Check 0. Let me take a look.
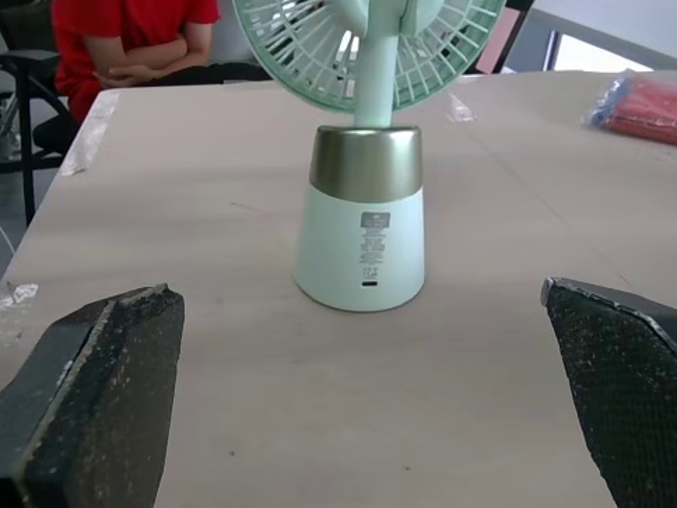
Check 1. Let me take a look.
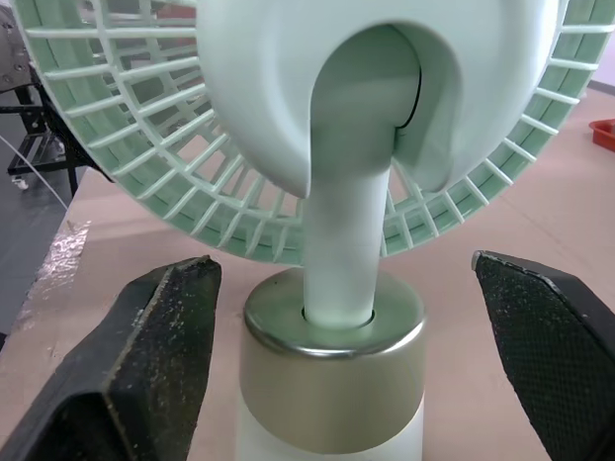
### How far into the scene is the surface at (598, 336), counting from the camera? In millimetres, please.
The depth of the surface at (598, 336) is 59 mm.

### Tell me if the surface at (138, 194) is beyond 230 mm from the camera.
Nope

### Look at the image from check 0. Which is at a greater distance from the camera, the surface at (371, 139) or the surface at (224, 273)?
Of the surface at (371, 139) and the surface at (224, 273), the more distant from the viewpoint is the surface at (224, 273).

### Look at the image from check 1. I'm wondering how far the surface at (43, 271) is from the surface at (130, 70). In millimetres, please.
The distance of the surface at (130, 70) from the surface at (43, 271) is about 247 mm.

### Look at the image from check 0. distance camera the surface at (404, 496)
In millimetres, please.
The depth at the surface at (404, 496) is 217 mm.

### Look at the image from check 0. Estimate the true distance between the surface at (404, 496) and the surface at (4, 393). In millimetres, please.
The segment joining the surface at (404, 496) and the surface at (4, 393) has a length of 188 mm.

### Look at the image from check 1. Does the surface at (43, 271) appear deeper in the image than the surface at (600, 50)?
Yep

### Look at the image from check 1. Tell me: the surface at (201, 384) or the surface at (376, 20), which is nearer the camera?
From the camera's viewpoint, the closer of the surface at (201, 384) and the surface at (376, 20) is the surface at (376, 20).

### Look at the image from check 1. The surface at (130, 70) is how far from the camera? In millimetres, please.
In camera coordinates, the surface at (130, 70) has a depth of 89 mm.

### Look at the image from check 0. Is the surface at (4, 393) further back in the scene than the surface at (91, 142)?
Nope

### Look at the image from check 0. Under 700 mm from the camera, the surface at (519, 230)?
Yep

